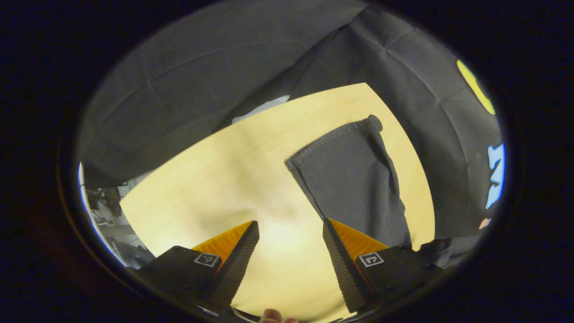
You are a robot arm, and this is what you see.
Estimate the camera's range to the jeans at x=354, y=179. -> Roughly 27.4 cm.
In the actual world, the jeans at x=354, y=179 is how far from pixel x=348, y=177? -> My estimate is 1.7 cm.
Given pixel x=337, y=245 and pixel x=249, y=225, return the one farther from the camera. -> Pixel x=249, y=225, it's more distant.
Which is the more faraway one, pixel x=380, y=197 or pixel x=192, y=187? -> I think pixel x=380, y=197.
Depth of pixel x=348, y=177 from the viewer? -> Maybe 27.1 cm.
